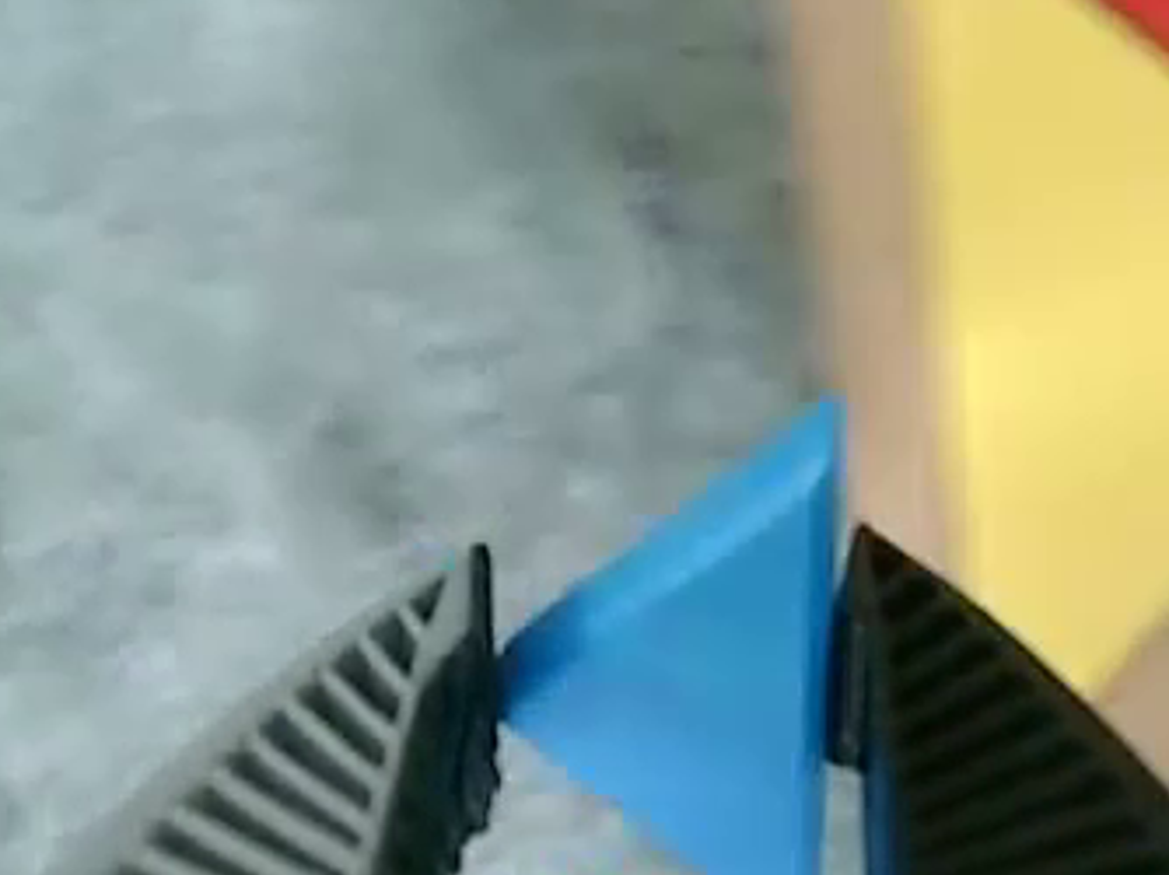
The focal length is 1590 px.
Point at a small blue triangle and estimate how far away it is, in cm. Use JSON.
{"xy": [666, 680], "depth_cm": 12.2}
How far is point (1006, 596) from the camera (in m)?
0.153
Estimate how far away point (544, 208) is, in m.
0.153
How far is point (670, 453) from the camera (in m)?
0.162
